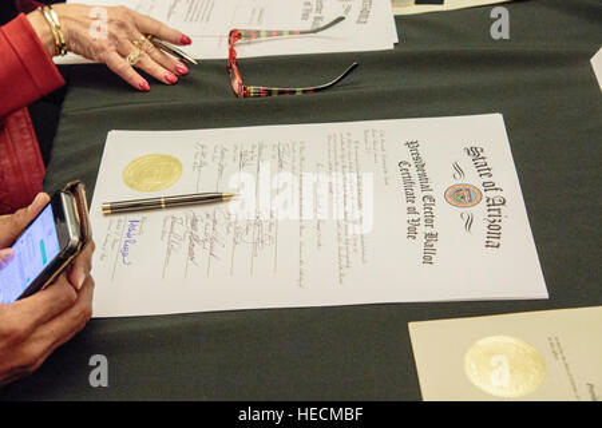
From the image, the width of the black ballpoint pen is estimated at 0.4 inches.
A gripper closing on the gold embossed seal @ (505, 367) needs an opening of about 2.7 inches.
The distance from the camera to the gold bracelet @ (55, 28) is 40.3 inches.
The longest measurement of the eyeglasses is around 5.6 inches.
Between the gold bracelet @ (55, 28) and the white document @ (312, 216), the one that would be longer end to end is the white document.
